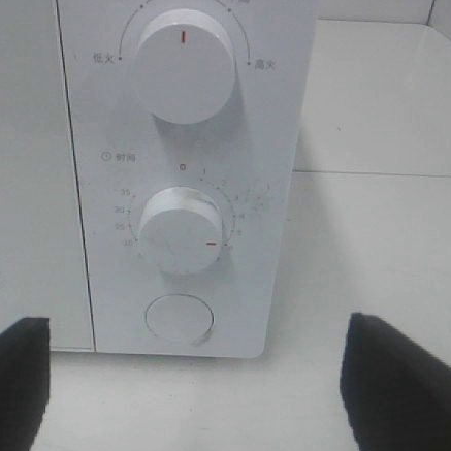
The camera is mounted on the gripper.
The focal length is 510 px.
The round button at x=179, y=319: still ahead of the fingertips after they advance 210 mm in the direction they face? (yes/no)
No.
